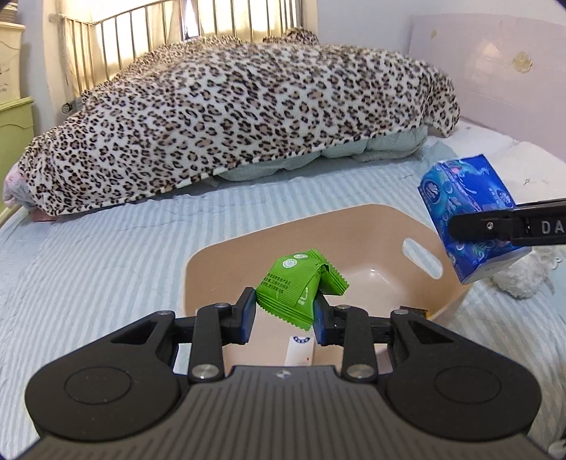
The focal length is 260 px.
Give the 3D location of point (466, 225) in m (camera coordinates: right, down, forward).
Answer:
(0.116, -0.003, 0.139)

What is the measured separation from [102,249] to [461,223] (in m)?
0.612

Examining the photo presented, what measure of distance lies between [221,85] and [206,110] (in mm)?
75

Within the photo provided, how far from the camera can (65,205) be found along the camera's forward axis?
56.1 centimetres

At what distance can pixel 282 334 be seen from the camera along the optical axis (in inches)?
12.84

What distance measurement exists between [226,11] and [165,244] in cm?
174.6

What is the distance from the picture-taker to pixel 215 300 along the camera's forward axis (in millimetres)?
331

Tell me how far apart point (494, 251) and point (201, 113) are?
24.21 inches

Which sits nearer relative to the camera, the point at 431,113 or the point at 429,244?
the point at 429,244

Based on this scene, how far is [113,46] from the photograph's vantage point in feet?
4.012

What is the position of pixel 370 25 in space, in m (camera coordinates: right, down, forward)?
(0.453, -1.072, 1.024)

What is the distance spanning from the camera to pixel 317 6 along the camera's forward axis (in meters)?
0.943

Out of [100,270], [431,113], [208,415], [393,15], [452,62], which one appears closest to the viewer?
[208,415]

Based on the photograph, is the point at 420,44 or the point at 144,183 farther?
the point at 420,44

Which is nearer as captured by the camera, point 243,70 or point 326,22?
point 243,70

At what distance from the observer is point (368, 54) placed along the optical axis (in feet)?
1.981

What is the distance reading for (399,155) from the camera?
30.45 inches

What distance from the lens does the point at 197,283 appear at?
29.0cm

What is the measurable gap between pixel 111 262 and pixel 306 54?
70.7 cm

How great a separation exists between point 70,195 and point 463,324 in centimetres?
93.2

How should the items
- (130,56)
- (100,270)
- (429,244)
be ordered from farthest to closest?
(130,56) > (100,270) > (429,244)

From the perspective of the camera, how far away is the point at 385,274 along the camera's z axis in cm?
39.3

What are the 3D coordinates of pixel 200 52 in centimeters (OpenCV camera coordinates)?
(-25.2, -53.7, 64.1)
